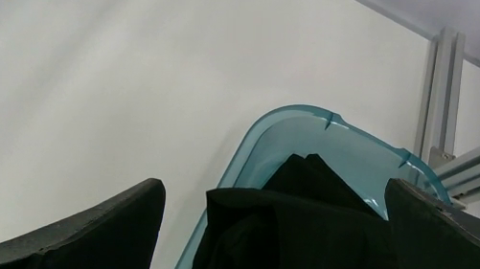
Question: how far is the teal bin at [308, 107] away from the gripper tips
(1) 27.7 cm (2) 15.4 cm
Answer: 1

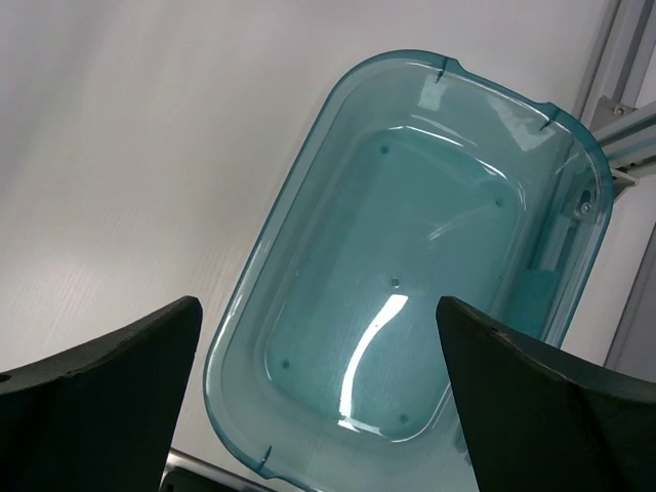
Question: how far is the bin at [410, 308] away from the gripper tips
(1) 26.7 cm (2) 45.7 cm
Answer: 1

